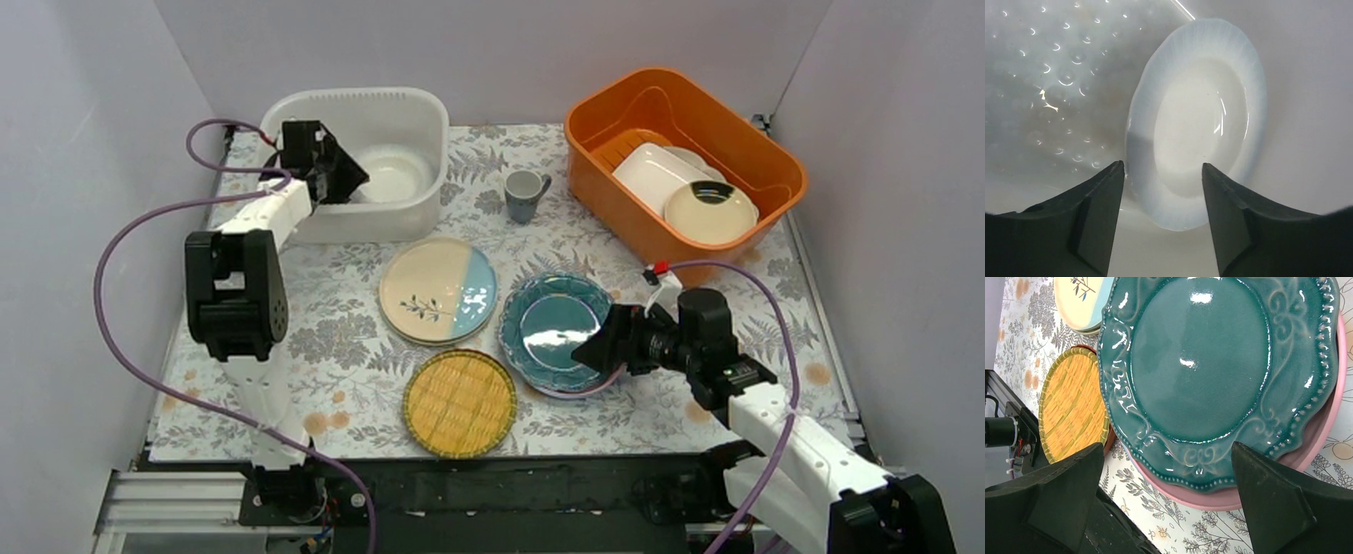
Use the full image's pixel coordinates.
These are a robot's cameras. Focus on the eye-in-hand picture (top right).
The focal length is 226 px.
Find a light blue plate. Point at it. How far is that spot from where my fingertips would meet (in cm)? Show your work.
Where the fingertips would meet: pixel (1162, 167), depth ≈ 14.9 cm
Light blue plate: pixel (1203, 121), depth ≈ 23.0 cm
Forward = object depth − fingertip depth = 23.0 − 14.9 = 8.1 cm
Right of the fingertips ≈ 4.1 cm
Down from the fingertips ≈ -3.7 cm
Distance = √(forward² + right² + down²) = √(8.1² + 4.1² + (-3.7)²) = 9.8 cm
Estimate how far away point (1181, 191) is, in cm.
21.7
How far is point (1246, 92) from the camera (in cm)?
23.1
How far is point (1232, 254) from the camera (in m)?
0.08
